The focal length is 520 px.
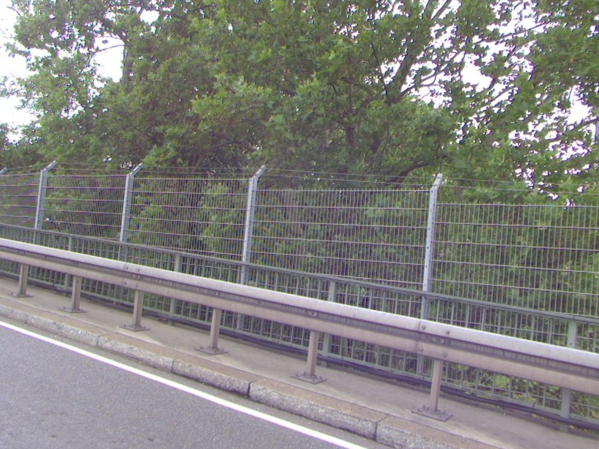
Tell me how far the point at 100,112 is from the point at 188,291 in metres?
8.84

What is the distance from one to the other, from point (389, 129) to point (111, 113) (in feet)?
27.0

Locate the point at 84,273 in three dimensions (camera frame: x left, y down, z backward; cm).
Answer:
(295, 65, -725)

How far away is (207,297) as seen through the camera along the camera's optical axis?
606 cm

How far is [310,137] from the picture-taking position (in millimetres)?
8331

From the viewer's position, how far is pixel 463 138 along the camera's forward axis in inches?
318

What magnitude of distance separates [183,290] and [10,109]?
752 inches

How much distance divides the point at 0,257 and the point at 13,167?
889 centimetres

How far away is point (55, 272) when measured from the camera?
7623mm

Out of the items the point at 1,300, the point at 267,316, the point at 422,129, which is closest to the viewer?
the point at 267,316

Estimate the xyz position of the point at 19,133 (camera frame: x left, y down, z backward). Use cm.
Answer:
(985, -307, -1876)

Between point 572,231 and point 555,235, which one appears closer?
point 555,235

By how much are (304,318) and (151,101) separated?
27.5 feet

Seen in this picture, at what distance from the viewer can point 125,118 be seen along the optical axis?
12.4 meters

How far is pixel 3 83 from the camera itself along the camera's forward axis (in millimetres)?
19760

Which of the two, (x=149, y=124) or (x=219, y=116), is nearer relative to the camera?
(x=219, y=116)

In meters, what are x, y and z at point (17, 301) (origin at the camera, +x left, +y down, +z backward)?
(4.14, 1.09, -7.77)

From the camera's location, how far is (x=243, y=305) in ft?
18.9

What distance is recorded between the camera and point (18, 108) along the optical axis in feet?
65.0

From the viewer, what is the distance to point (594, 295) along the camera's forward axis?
487 centimetres

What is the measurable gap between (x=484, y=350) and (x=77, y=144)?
1111 centimetres

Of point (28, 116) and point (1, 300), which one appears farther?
point (28, 116)

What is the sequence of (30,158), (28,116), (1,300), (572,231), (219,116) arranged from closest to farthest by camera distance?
1. (572,231)
2. (1,300)
3. (219,116)
4. (30,158)
5. (28,116)
